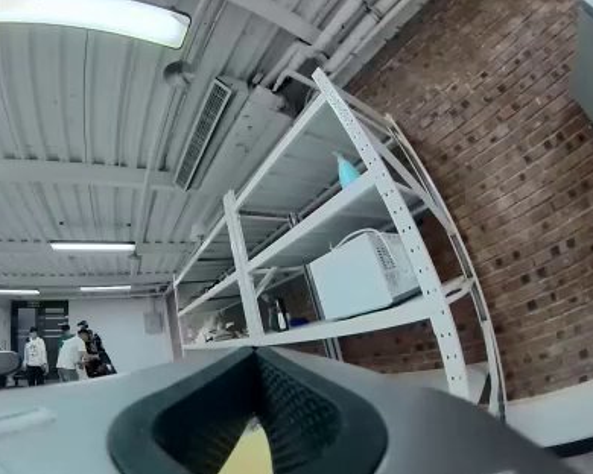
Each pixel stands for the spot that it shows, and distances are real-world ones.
Straight-line distance, the spot at (117, 75) to the spot at (335, 301)?
Approx. 7 feet
From this vantage point, how far off is the spot at (297, 275)?
Approx. 6 feet
Looking at this photo, what's the depth of the spot at (250, 255)?
Approx. 8 feet
